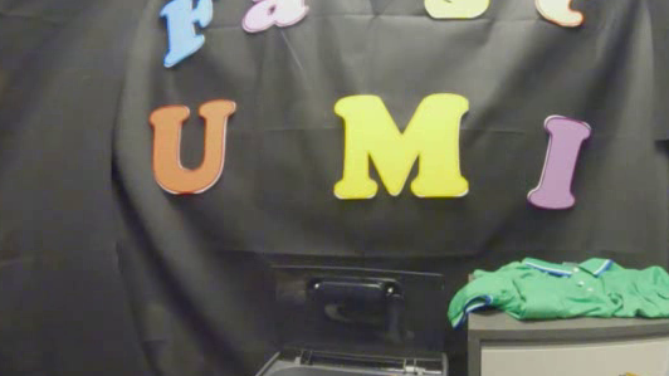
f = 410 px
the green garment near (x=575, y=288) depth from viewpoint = 50.3 cm
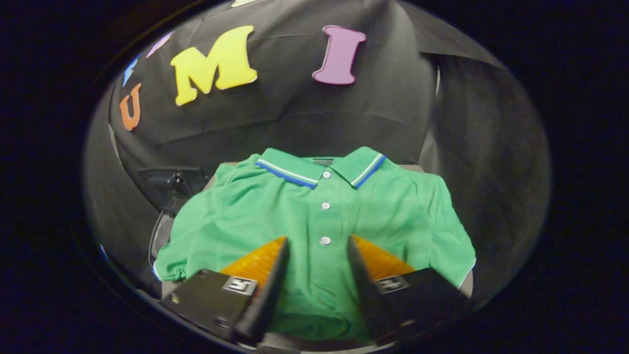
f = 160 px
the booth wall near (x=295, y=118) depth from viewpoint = 50.7 cm
